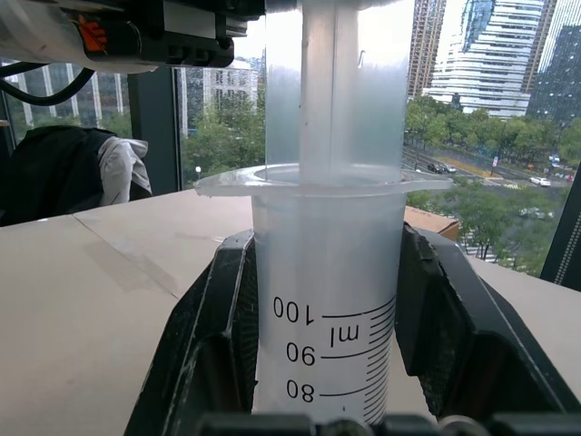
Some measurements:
Judging by eye, the spot at pixel 23,53 is 16.5 cm from the camera.
Judging by eye, the spot at pixel 353,328 is 8.0 cm from the camera.
Judging by eye, the spot at pixel 216,38 is 15.2 cm from the camera.
Judging by eye, the spot at pixel 457,299 is 6.3 cm from the camera.
